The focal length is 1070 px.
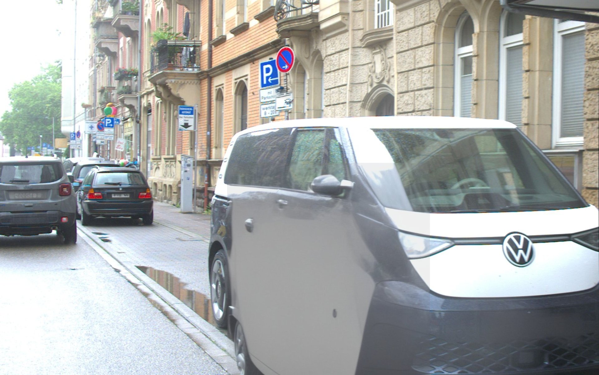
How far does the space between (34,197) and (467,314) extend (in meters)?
14.1

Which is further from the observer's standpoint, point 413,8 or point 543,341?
point 413,8

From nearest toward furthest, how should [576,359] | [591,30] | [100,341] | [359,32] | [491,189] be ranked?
[576,359], [491,189], [100,341], [591,30], [359,32]

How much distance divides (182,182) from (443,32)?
2225 cm

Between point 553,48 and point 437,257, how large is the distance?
21.7ft

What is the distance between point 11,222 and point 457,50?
8.77 m

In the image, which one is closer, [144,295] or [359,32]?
[144,295]

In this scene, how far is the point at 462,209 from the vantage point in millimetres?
6683

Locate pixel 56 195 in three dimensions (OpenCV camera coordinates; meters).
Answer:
(-4.38, 0.22, 19.40)

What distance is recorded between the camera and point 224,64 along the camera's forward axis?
31093 mm

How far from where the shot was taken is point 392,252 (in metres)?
6.56

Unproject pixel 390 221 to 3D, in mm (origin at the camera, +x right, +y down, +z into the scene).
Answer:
(572, 228, 6601)

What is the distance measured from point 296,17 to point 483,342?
49.9 feet

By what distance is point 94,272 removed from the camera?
1476cm

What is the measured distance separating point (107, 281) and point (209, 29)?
20.0 m

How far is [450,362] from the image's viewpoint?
249 inches

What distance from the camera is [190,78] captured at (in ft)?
106

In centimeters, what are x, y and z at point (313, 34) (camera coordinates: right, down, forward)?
(32, -295, 2132)

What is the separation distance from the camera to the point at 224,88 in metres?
31.1

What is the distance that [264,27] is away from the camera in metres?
26.3

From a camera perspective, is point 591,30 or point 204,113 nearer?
point 591,30

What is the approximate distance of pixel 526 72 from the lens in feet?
44.7

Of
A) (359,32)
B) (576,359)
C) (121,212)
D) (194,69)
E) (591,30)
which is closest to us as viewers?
(576,359)
